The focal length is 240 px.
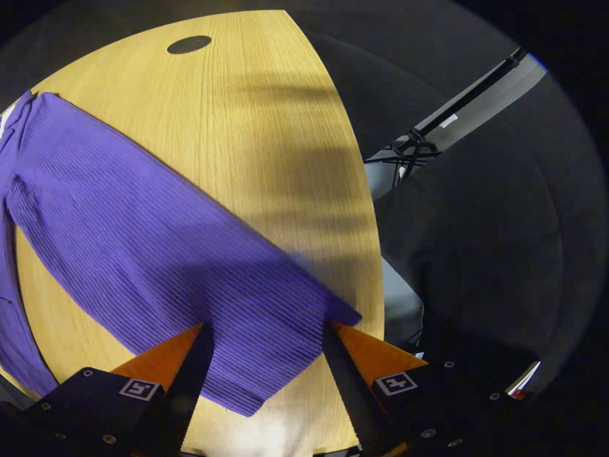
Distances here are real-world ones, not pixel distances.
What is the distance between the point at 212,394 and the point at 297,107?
25.2cm

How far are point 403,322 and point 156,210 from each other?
3.083ft

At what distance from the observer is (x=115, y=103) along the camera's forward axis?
0.470ft

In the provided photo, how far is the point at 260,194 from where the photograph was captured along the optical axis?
0.150m

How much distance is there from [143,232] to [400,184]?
845 mm

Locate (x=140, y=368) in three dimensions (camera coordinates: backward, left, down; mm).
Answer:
(-67, 69, 72)

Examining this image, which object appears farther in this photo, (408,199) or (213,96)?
(408,199)

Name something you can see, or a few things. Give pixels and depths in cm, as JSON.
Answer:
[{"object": "light wooden table", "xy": [259, 126], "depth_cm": 15.9}]

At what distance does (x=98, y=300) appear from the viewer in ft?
0.374

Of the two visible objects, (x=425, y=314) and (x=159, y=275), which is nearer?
(x=159, y=275)

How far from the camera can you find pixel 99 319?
0.359ft

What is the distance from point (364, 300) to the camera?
15.0 cm

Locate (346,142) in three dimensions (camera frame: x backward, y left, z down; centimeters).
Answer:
(-16.7, -3.4, -7.3)

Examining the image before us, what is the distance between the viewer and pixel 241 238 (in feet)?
0.470

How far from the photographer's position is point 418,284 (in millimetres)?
783

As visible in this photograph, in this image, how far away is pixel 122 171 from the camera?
0.134m

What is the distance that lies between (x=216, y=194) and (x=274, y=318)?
99 millimetres

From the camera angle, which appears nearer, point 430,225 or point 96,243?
point 96,243
